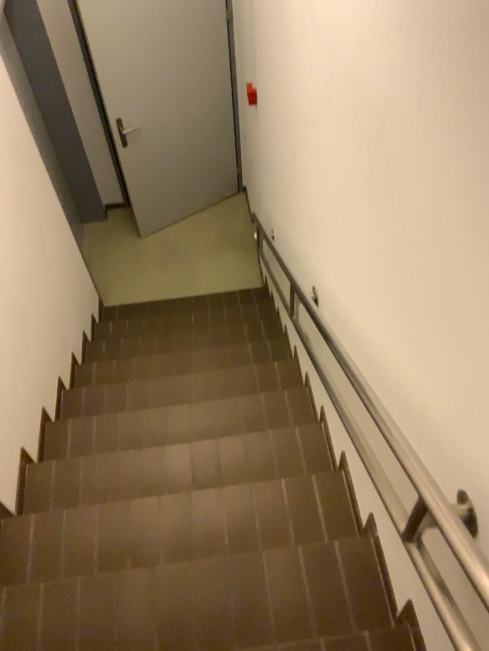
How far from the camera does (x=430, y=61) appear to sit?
88 cm

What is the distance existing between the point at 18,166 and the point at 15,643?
194cm

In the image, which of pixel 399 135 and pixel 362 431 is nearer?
pixel 399 135

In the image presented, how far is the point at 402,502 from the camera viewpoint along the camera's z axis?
128 cm

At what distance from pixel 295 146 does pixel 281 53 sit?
0.36 meters

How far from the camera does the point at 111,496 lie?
7.17 feet

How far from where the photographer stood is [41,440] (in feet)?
8.23

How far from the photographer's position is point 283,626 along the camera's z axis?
159cm

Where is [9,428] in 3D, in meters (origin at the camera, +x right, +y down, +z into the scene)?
(-0.86, 0.38, 2.19)

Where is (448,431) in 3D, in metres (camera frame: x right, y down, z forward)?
(0.34, 0.18, 1.02)

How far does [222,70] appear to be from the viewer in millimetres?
4111

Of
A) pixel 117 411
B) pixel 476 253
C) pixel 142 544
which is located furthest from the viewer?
pixel 117 411

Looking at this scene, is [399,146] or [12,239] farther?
[12,239]

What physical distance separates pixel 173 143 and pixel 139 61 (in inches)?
27.9

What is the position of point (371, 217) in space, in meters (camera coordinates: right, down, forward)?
(0.28, -0.24, 1.33)

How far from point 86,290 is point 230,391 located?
1.48 m

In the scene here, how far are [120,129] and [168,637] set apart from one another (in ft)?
10.6

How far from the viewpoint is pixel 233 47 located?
364cm

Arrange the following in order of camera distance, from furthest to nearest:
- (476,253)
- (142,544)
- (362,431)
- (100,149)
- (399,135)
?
(100,149) > (142,544) > (362,431) > (399,135) > (476,253)

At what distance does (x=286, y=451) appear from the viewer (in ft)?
7.47

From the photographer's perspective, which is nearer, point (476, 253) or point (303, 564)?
point (476, 253)

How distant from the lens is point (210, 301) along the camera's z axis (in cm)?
410

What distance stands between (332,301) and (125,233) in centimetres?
317
